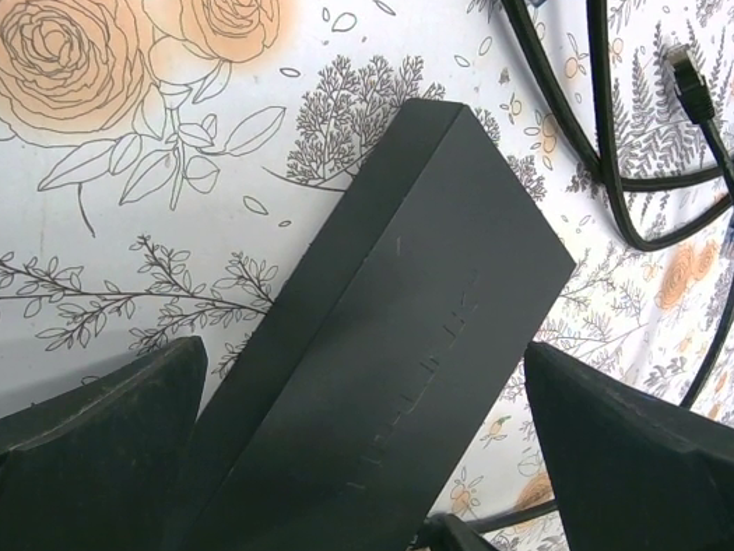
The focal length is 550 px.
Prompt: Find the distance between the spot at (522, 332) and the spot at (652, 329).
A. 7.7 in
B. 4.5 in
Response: A

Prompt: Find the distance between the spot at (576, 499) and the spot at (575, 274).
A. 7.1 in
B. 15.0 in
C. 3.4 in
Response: A

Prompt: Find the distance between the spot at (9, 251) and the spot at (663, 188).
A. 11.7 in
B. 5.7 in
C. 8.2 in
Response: A

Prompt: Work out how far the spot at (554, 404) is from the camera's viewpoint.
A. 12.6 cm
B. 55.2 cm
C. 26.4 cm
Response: A

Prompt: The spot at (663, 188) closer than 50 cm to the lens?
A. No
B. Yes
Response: B

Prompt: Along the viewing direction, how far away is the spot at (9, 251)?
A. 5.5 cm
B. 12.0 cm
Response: B

